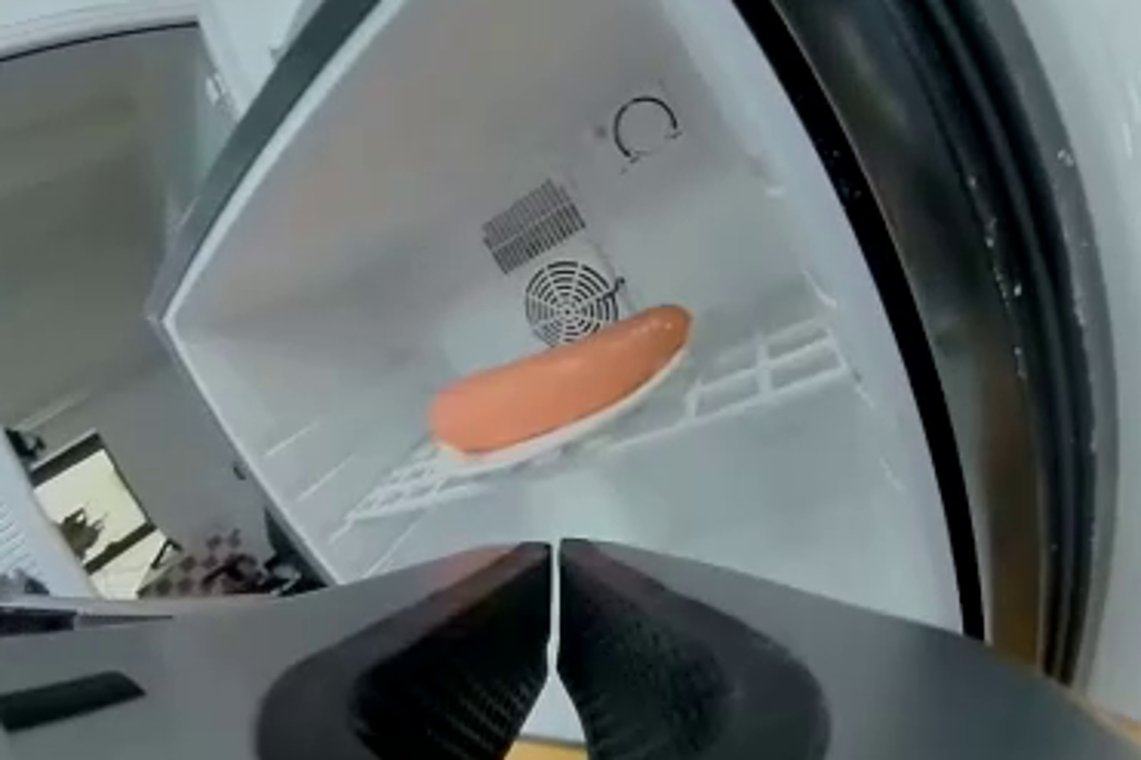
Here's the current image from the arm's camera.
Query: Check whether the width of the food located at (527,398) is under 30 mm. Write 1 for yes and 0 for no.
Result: 0
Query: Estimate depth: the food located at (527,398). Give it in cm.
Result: I'd estimate 24.5 cm.
